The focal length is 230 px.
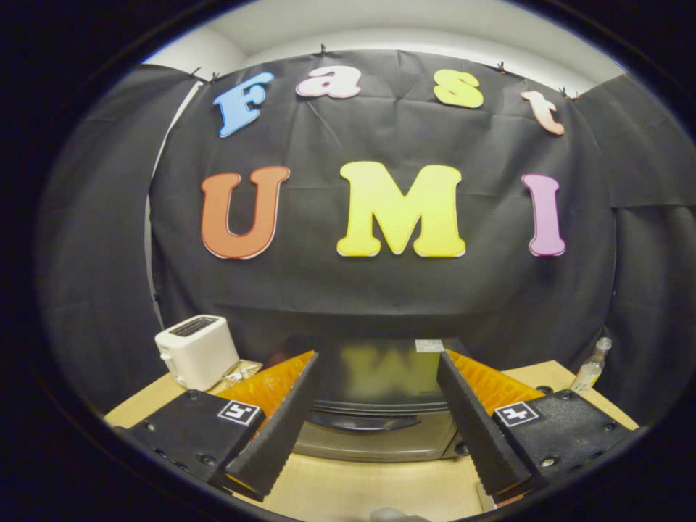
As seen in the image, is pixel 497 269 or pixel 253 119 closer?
pixel 497 269

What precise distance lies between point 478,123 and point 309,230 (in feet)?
2.21

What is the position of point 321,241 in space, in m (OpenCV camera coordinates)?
(-0.071, -0.060, 0.616)

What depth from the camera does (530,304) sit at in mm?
531

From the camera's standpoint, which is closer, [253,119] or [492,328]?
[492,328]

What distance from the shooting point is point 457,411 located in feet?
0.27

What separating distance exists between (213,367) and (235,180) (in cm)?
61.3

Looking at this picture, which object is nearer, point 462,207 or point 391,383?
point 391,383

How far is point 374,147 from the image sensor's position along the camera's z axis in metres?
0.60

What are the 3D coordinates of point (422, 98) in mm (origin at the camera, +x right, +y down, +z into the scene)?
(216, -629, 563)

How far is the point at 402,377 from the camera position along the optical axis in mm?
273

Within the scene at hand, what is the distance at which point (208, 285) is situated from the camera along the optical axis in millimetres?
643

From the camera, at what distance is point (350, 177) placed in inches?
24.11

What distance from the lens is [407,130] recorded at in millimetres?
585

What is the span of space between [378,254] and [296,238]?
22.4cm

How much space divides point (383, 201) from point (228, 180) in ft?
1.66

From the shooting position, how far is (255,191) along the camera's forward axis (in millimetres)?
634
